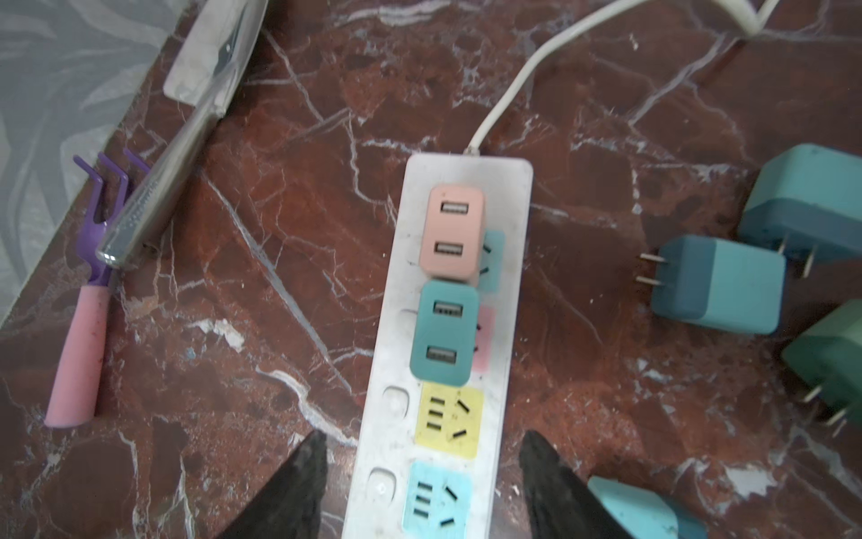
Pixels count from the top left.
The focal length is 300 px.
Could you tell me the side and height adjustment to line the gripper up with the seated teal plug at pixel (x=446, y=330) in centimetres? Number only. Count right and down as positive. [1, -1]
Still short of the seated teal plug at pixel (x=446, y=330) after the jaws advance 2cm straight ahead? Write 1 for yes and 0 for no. 1
